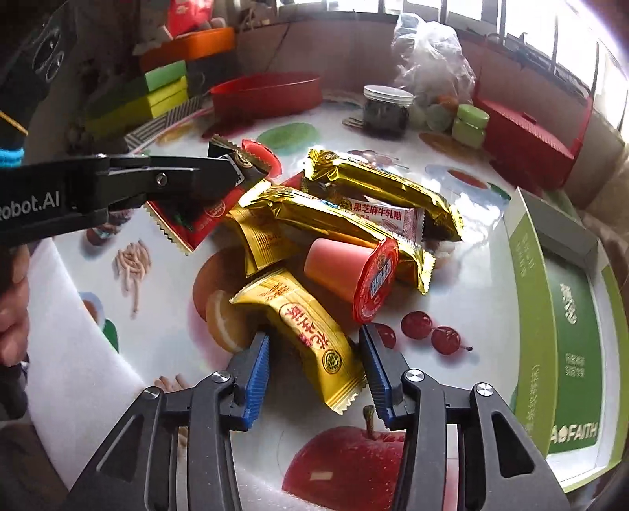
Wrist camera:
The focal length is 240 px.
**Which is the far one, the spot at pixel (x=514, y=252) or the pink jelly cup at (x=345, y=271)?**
The farther one is the spot at pixel (x=514, y=252).

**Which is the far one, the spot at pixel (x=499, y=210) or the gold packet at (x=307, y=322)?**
The farther one is the spot at pixel (x=499, y=210).

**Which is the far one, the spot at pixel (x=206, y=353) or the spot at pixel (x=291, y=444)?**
The farther one is the spot at pixel (x=206, y=353).

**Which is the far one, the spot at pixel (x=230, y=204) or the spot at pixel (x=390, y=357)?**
The farther one is the spot at pixel (x=230, y=204).

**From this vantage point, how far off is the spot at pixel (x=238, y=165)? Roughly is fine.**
4 inches.

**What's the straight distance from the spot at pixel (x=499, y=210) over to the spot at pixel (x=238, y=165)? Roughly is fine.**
Roughly 10 inches in a straight line.

